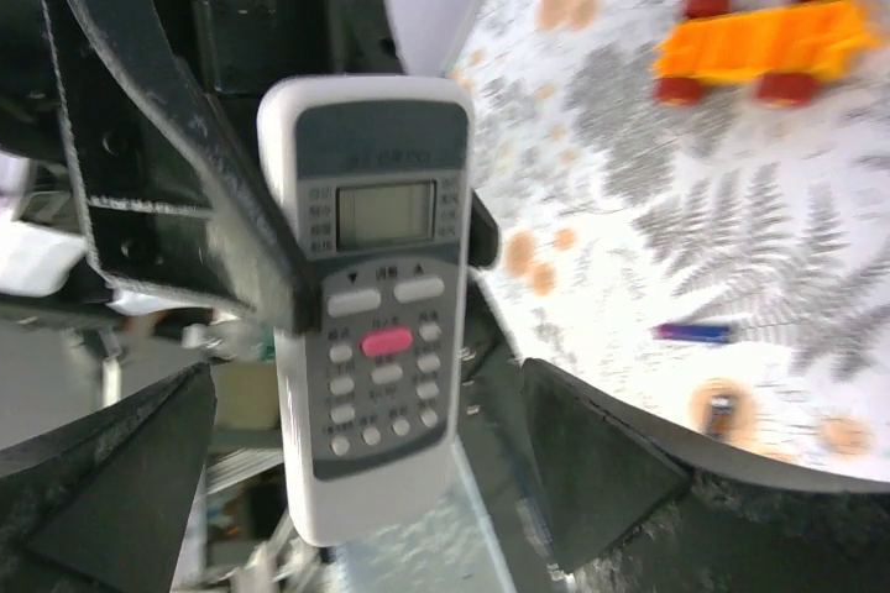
1. Do I correct left or right to get aligned with the orange toy car at (768,47)? Answer in JSON.
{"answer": "right"}
2. Looking down the gripper's axis, how far ahead of the tips is the remote control at (372,309)? Measure in cm. Answer in JSON.
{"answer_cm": 0.5}
3. In the direction the fingers point, how far is the orange toy car at (768,47) ahead of the jaws? Measure in cm. Answer in JSON.
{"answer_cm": 19.6}
4. Gripper pointing at the remote control at (372,309) with under 3 centimetres of offset from its axis? Answer in JSON.
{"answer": true}
